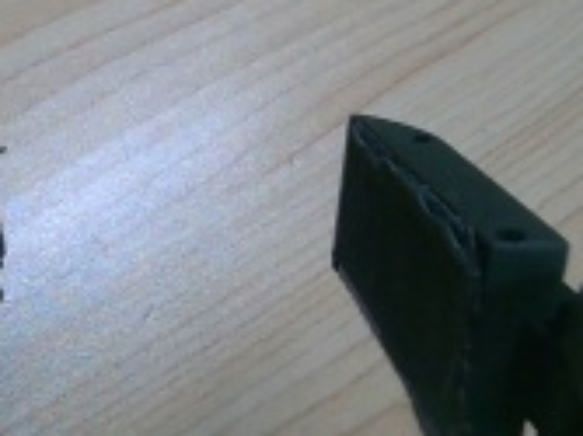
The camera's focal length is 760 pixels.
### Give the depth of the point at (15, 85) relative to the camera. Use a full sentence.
The point at (15, 85) appears at a camera distance of 14.4 cm.

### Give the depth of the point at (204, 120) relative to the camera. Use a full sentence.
The point at (204, 120) appears at a camera distance of 16.1 cm.

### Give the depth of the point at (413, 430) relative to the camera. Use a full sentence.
The point at (413, 430) appears at a camera distance of 15.1 cm.

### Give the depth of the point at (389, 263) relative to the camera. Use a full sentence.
The point at (389, 263) appears at a camera distance of 10.1 cm.

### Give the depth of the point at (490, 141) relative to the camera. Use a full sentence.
The point at (490, 141) appears at a camera distance of 19.7 cm.

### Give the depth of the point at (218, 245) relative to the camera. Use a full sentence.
The point at (218, 245) appears at a camera distance of 14.9 cm.

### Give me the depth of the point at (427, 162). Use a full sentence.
The distance from the camera to the point at (427, 162) is 9.8 cm.

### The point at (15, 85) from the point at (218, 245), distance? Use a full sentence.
In the real scene, the point at (15, 85) and the point at (218, 245) are separated by 5.2 cm, point to point.

